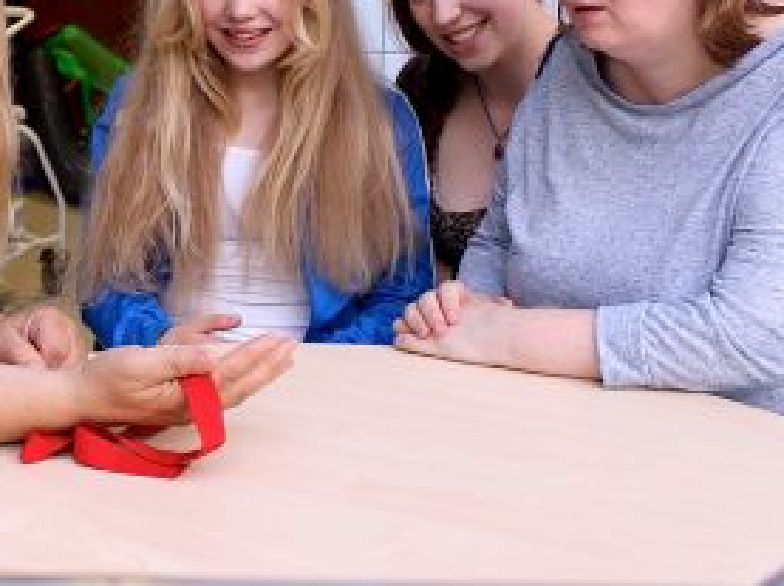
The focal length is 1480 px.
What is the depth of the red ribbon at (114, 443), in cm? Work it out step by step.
Opposite edges: (20, 462), (217, 389)
Physical span ≈ 17.0 cm
Span in pixels = √((217 − 20)² + (462 − 389)²) = 210 px
Depth = focal length × physical span / span in pixels = 1480 × 17.0 / 210 = 119.8 cm
